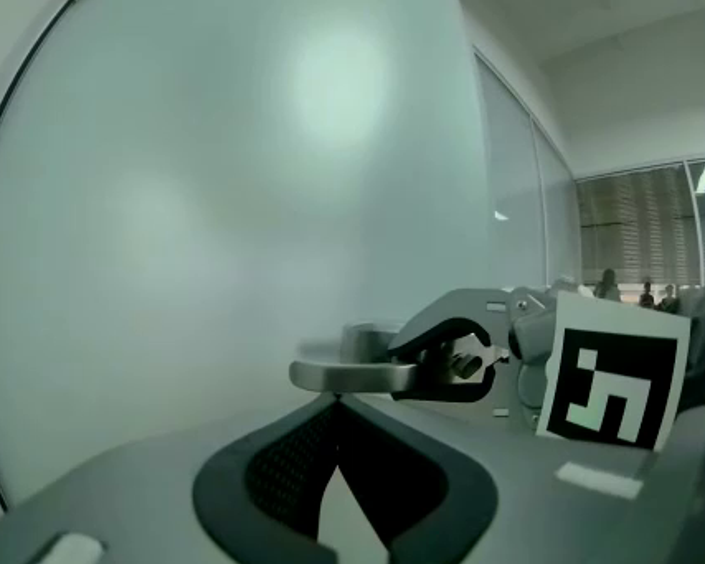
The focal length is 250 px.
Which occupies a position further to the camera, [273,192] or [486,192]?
[486,192]

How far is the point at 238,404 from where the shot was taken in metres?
0.429

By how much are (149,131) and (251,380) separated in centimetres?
51.0

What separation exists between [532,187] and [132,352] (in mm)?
1670

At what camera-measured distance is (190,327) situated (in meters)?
0.382

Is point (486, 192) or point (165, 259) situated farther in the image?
point (486, 192)

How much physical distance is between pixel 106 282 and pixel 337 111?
601 mm

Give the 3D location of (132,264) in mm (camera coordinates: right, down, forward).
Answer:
(-362, -29, 326)

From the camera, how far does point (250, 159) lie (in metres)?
0.430

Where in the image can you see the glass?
[235,190]

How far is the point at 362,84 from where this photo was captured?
563mm

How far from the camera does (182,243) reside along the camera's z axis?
37.2 cm

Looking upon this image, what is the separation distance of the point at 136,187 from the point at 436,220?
27.77 inches

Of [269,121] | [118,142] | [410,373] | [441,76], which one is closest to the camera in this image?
[410,373]

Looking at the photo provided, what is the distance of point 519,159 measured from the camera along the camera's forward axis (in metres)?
1.045

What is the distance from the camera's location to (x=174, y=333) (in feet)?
1.200

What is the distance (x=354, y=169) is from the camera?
55.7 centimetres

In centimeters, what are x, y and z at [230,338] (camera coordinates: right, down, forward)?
(-22.3, 10.6, 42.0)
